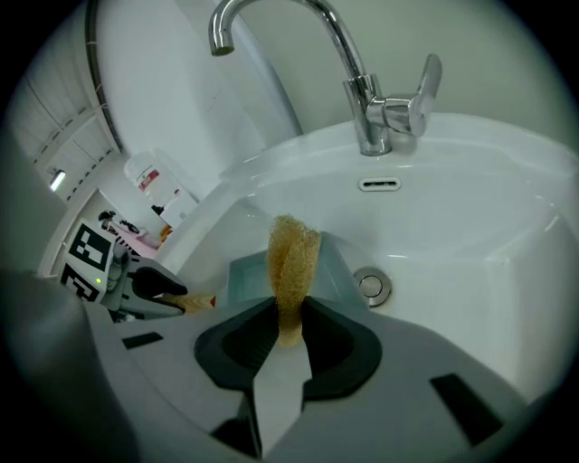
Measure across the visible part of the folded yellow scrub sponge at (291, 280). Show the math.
True size ≈ 3.5 cm
Endpoints: (270, 280), (312, 280)
Apparent size = 312 − 270 = 42 px
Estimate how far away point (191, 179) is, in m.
0.759
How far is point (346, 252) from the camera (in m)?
0.235
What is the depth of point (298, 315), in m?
0.101
